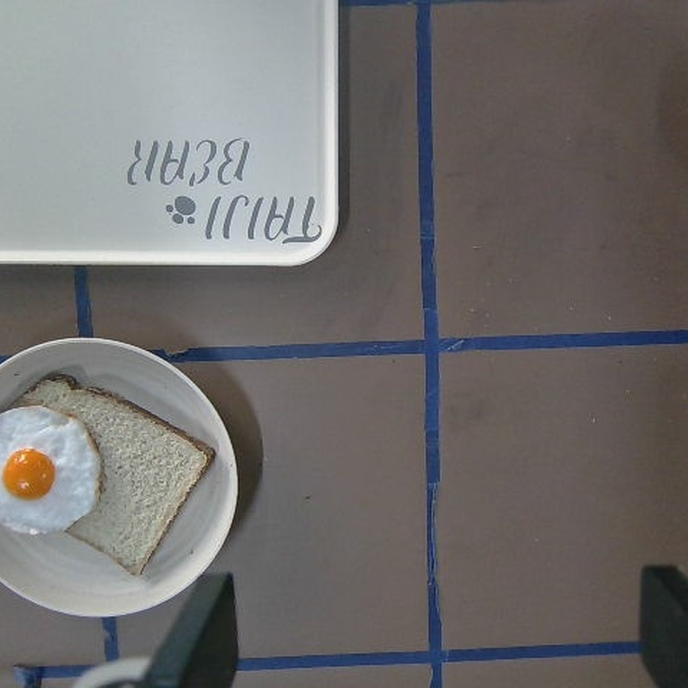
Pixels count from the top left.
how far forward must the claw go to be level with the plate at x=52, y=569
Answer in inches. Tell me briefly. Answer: 12.0 inches in the pointing direction.
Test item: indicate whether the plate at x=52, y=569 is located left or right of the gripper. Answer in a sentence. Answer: That's left.
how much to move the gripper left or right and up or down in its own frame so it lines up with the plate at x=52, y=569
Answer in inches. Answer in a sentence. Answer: Move the gripper 9.9 inches to the left and 5.5 inches down.
